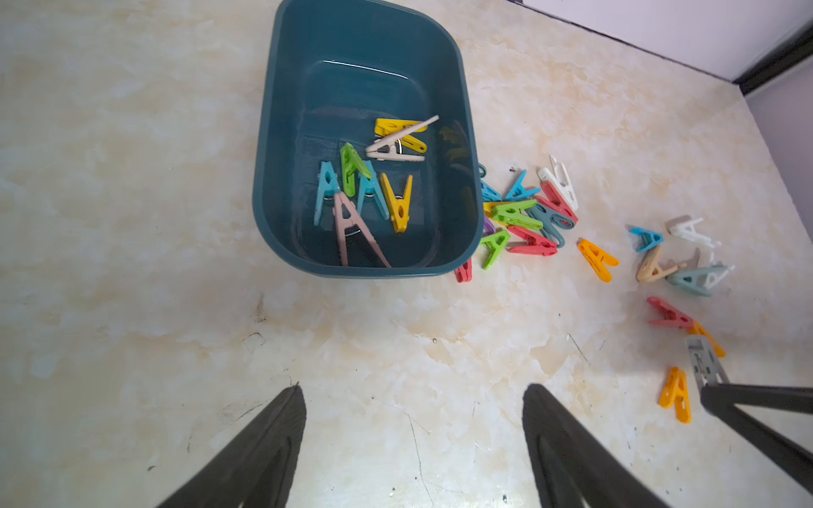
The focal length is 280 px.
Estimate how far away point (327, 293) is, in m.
0.23
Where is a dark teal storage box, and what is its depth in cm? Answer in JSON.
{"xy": [264, 185], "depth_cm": 18.2}
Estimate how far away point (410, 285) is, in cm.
25.6
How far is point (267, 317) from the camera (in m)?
0.22
